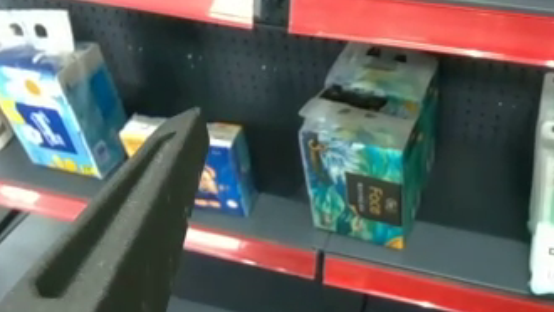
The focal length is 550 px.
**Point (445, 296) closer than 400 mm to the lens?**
No.

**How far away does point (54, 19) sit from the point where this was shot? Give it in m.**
About 0.799 m from the camera.

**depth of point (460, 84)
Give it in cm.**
Roughly 79.8 cm.

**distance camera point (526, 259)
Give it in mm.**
Maybe 684 mm.

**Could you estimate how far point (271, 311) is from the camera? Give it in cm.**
About 106.0 cm from the camera.

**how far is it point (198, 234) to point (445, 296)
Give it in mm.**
roughly 345 mm

